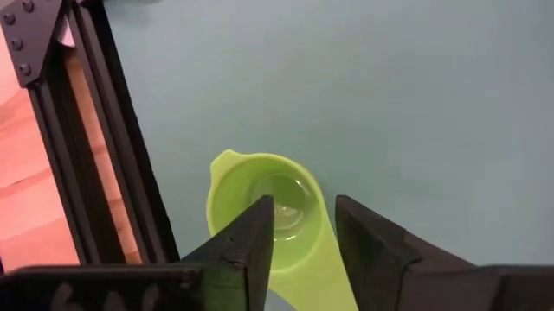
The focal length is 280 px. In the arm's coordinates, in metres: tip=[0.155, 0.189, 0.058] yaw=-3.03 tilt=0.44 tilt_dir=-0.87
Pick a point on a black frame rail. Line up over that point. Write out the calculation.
Black frame rail: at (119, 136)
Spot straight below the gripper: (321, 191)
Error right in the image: about -0.143 m
Error up in the image: about 0.036 m
Image right, in the arm's axes = (cos(yaw), sin(yaw)) = (cos(-3.03), sin(-3.03)) = (-0.994, -0.111)
Image up, in the arm's axes = (-sin(yaw), cos(yaw)) = (0.111, -0.994)
Move = error right * image right + error up * image up = -0.143 * (-0.994, -0.111) + 0.036 * (0.111, -0.994) = (0.146, -0.020) m
New position = tip + move = (0.155, 0.189) + (0.146, -0.020) = (0.301, 0.169) m
Distance to move = sqrt(0.146^2 + (-0.020)^2) = 0.147 m
Lined up to begin with (within 0.02 m)? 0.147 >= 0.02, so no
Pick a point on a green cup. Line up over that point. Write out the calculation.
Green cup: at (295, 204)
Spot straight below the gripper: (321, 191)
Error right in the image: about -0.016 m
Error up in the image: about -0.008 m
Image right, in the arm's axes = (cos(yaw), sin(yaw)) = (cos(-3.03), sin(-3.03)) = (-0.994, -0.111)
Image up, in the arm's axes = (-sin(yaw), cos(yaw)) = (0.111, -0.994)
Move = error right * image right + error up * image up = -0.016 * (-0.994, -0.111) + (-0.008) * (0.111, -0.994) = (0.015, 0.010) m
New position = tip + move = (0.155, 0.189) + (0.015, 0.010) = (0.170, 0.199) m
Distance to move = sqrt(0.015^2 + 0.010^2) = 0.018 m
Lined up to begin with (within 0.02 m)? 0.018 < 0.02, so yes
